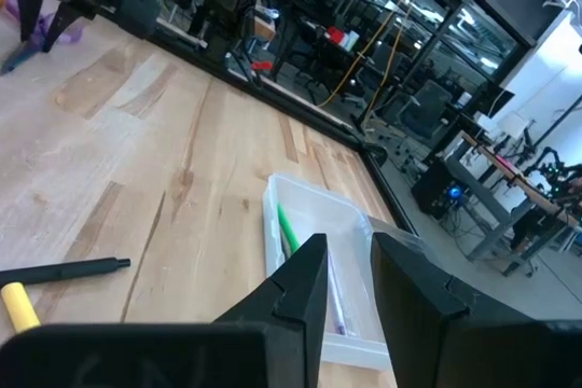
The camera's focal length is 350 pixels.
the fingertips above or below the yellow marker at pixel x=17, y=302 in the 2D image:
Above.
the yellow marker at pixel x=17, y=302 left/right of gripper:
Left.
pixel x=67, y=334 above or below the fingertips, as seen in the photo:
Below.
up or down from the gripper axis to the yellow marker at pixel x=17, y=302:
Down.
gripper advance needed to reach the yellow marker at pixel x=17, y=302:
6 centimeters.
